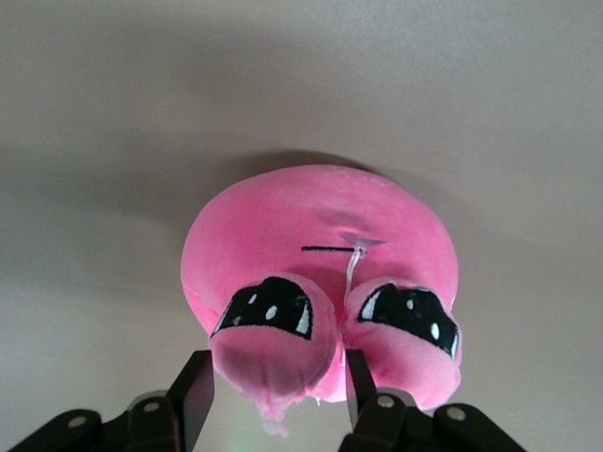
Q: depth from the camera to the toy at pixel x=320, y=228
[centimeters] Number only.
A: 20.4
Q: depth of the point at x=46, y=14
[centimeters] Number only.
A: 25.0
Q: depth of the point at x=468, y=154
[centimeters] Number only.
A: 29.0
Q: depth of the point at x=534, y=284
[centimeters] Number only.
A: 34.8
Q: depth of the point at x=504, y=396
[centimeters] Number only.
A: 42.3
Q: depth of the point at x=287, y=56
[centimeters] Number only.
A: 26.0
